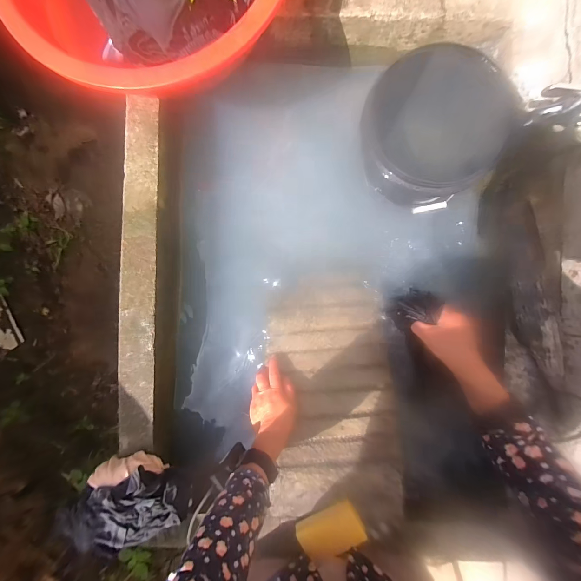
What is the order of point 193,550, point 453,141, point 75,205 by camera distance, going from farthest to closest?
point 75,205
point 453,141
point 193,550

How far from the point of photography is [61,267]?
48.47 inches

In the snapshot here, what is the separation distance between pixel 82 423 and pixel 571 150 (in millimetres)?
1730

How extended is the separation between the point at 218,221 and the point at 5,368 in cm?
120.5

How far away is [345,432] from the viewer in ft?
1.77

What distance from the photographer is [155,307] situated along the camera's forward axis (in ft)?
1.75

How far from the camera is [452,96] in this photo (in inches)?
21.50

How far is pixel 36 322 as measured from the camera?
1.22 m

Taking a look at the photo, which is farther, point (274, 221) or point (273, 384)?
point (274, 221)

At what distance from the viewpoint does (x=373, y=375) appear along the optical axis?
22.61 inches

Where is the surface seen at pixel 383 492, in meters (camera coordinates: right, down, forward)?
(0.169, 0.367, 0.513)

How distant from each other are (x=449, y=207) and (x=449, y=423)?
48.3cm

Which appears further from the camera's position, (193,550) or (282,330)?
(282,330)

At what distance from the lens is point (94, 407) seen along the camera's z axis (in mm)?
1241

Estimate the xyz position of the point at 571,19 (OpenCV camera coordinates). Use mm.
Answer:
(518, -500, 522)

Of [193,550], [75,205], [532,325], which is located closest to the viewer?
[193,550]

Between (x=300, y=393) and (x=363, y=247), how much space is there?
0.34 metres

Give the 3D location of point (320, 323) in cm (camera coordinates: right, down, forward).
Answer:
(6.6, 7.3, 62.1)

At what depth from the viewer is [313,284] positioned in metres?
0.64

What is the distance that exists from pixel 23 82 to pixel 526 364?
2.10 meters

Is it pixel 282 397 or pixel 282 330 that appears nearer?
pixel 282 397

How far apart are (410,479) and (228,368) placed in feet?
1.54

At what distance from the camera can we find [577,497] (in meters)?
0.29
